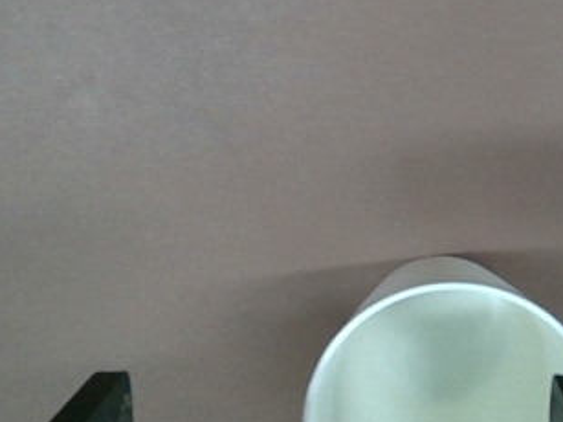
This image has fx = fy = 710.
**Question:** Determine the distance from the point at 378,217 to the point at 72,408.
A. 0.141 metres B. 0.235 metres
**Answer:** A

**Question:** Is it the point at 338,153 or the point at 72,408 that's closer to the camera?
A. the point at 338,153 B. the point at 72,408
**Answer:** B

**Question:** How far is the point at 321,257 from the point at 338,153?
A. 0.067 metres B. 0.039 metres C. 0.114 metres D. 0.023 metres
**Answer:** B

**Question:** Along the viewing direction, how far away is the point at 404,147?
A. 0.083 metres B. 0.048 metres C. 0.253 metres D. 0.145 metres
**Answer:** C

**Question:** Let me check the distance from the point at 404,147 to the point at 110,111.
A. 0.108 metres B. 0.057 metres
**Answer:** A

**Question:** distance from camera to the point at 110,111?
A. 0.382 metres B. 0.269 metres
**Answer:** B

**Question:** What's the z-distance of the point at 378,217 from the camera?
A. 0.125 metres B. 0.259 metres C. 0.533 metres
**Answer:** B

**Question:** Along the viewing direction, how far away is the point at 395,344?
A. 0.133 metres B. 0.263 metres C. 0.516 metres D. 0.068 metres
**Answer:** B

